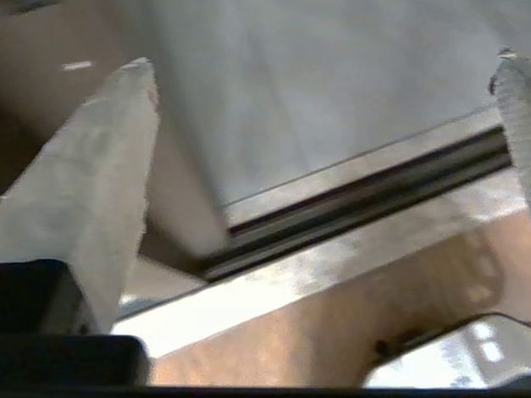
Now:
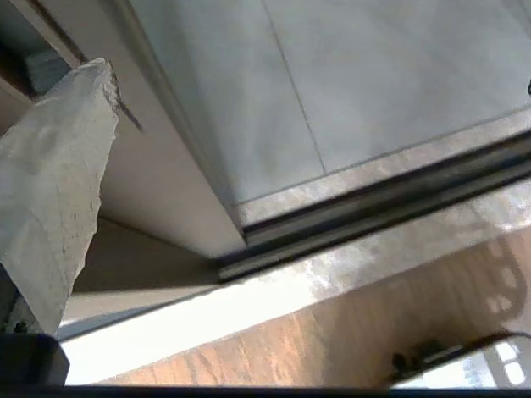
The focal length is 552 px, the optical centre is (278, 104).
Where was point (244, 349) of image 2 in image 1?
[233, 346]
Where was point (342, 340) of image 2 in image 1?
[328, 334]
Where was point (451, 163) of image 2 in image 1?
[428, 159]
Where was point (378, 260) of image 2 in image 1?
[360, 254]
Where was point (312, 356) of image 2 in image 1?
[298, 350]
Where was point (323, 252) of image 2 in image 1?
[307, 249]
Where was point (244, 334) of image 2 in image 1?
[232, 332]
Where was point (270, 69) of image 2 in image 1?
[250, 75]
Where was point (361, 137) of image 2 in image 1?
[340, 137]
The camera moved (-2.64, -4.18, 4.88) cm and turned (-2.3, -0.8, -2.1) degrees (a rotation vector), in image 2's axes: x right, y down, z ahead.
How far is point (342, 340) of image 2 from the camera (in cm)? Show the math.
In image 1: (328, 334)
Lens distortion: small
Without the rotation = (328, 334) rotated by (2.3, 0.8, 2.1) degrees = (327, 310)
Parallax in y = 310 - 340 = -30 px
Pixels from centre = 310 - 104 = 206 px
Depth = (focal length * move down - pixels from centre * move ahead) / parallax = (552 * (-4.18) - 206 * 4.88) / (-30) = (-2307.36 - 1005.28) / (-30) = -3312.64 / (-30) = 110.4 cm
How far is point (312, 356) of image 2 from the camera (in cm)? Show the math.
In image 1: (298, 350)
Lens distortion: small
Without the rotation = (298, 350) rotated by (2.3, 0.8, 2.1) degrees = (297, 325)
Parallax in y = 325 - 356 = -31 px
Pixels from centre = 325 - 104 = 221 px
Depth = (focal length * move down - pixels from centre * move ahead) / parallax = (552 * (-4.18) - 221 * 4.88) / (-31) = (-2307.36 - 1078.48) / (-31) = -3385.84 / (-31) = 109.2 cm
